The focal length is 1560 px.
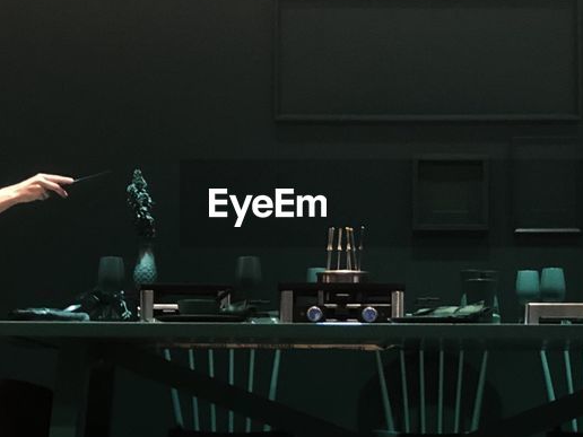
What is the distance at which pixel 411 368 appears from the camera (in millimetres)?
5466

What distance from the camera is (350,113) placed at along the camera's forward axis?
5.49 m

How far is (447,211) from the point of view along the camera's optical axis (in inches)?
214

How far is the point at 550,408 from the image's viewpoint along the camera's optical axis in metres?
4.34

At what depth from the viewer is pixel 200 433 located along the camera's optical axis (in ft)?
16.0

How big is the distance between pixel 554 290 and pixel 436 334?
0.80 metres

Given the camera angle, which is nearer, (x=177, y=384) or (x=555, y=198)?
(x=177, y=384)

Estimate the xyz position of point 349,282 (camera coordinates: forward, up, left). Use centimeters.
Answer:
(431, -18, -16)

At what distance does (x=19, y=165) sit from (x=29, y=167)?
1.5 inches

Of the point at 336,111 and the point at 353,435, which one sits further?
the point at 336,111

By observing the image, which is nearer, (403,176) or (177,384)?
(177,384)

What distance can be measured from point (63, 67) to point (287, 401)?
1.42 meters

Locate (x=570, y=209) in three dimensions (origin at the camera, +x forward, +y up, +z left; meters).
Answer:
(5.40, 0.03, -0.97)

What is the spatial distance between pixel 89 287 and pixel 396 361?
110 cm

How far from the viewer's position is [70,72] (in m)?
5.58

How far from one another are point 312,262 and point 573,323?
1.64m

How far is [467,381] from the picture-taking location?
5430mm

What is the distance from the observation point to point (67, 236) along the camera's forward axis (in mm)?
5539

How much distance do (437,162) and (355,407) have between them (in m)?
0.90

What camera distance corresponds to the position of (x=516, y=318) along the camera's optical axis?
5.45 metres

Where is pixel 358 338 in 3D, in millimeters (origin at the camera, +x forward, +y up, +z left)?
(4024, -309, -174)
